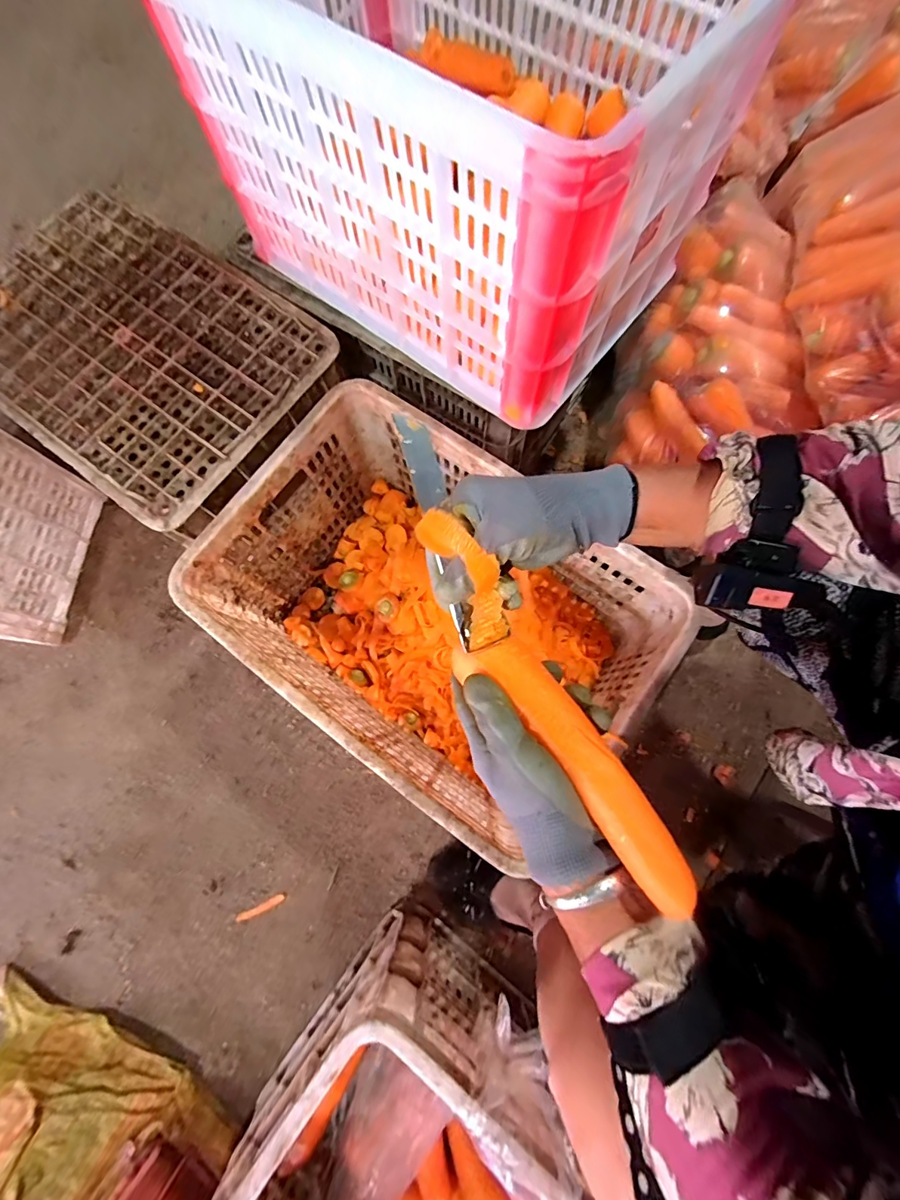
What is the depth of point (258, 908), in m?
0.673
